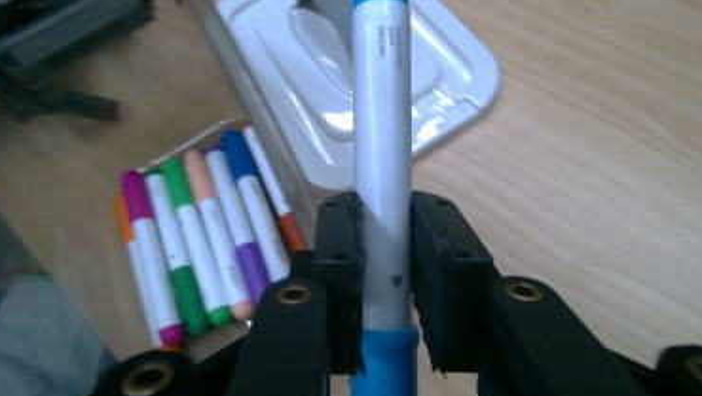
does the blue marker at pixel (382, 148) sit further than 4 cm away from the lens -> Yes.
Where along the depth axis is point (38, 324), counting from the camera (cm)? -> Point (38, 324) sits about 35 cm away.
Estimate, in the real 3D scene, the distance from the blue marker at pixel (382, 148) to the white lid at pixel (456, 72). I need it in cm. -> About 24 cm.
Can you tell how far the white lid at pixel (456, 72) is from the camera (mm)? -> Roughly 306 mm from the viewpoint.
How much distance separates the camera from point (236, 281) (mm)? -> Roughly 266 mm from the viewpoint.
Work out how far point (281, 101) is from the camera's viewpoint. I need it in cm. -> Estimated at 32 cm.
